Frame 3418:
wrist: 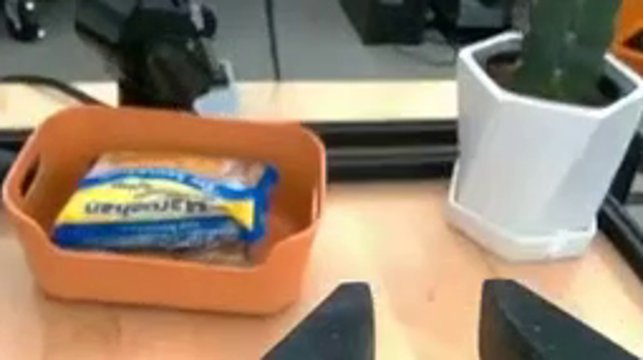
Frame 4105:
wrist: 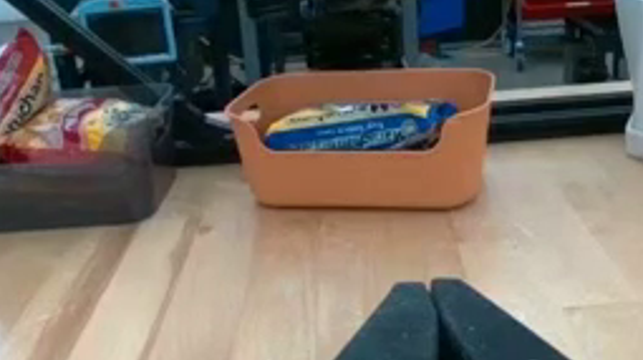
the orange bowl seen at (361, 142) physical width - 185 mm.
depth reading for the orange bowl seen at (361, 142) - 607 mm.
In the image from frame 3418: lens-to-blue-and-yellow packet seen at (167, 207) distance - 516 mm.
